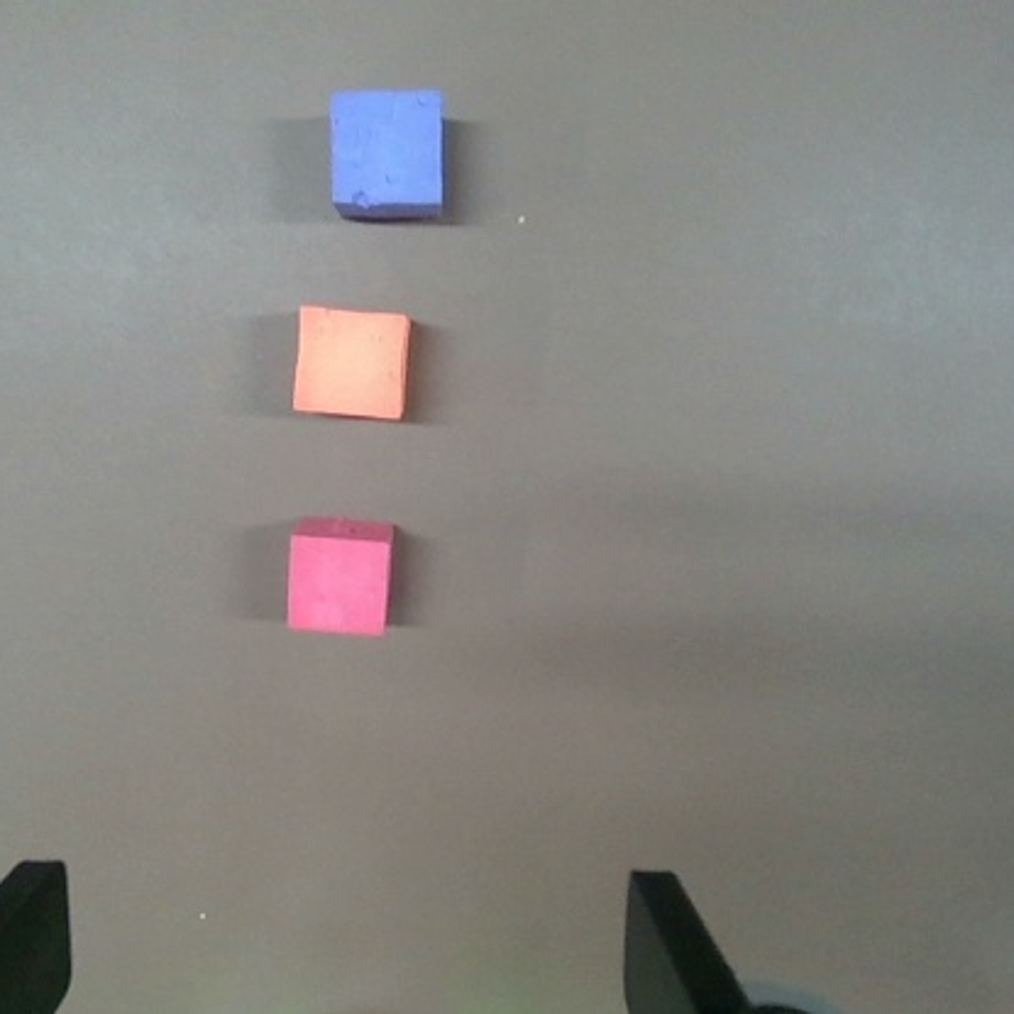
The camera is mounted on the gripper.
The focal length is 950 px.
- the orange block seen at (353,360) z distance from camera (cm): 54.7
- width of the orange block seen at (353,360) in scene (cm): 6.6
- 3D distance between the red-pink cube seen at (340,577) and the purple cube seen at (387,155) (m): 0.242
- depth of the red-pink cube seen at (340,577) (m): 0.576
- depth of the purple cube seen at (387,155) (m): 0.520
